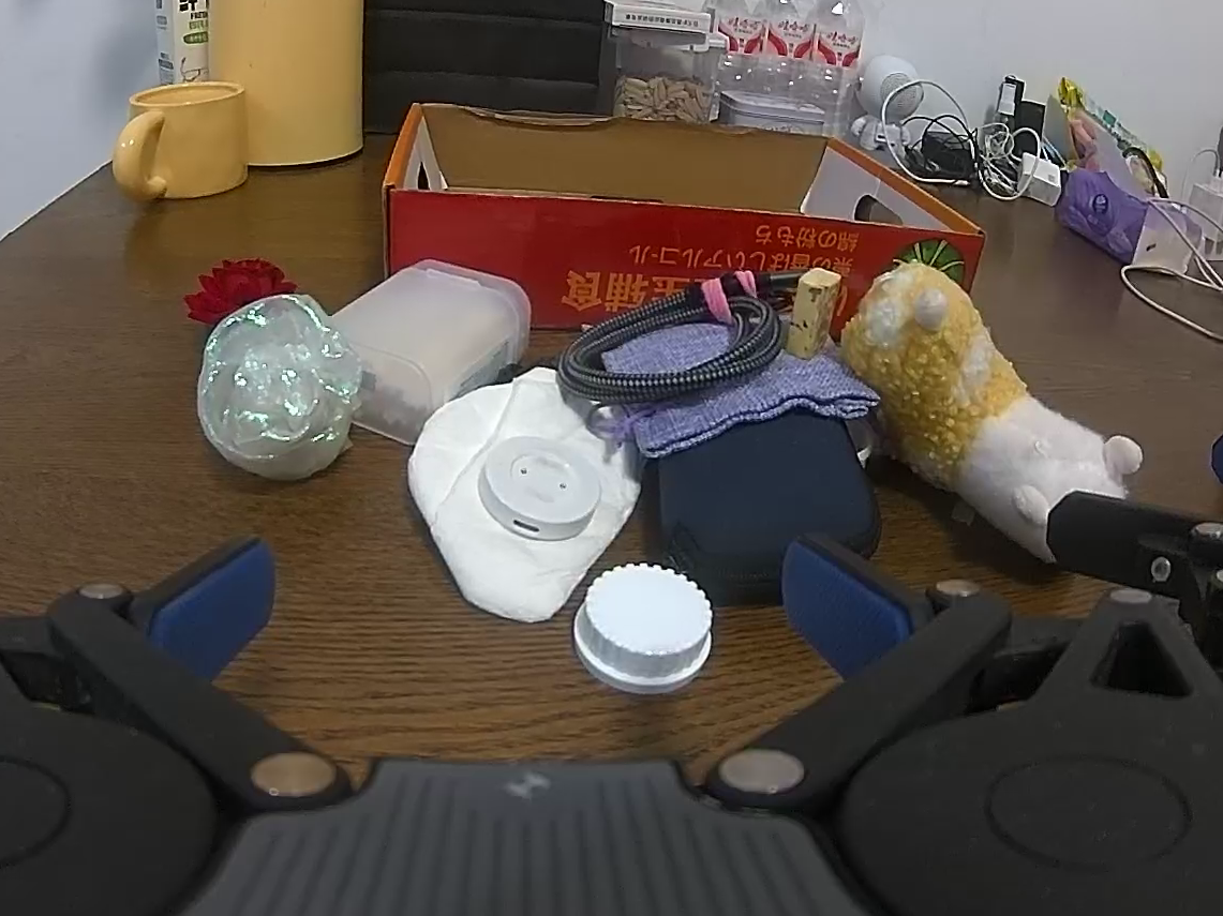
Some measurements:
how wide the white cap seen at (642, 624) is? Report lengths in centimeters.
4 centimeters
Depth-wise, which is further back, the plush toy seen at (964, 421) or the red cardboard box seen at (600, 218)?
the red cardboard box
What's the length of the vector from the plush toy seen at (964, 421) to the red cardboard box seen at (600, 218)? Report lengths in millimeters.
193 millimeters
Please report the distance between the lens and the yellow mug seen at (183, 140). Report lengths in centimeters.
55 centimeters
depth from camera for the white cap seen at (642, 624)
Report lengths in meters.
0.22 meters
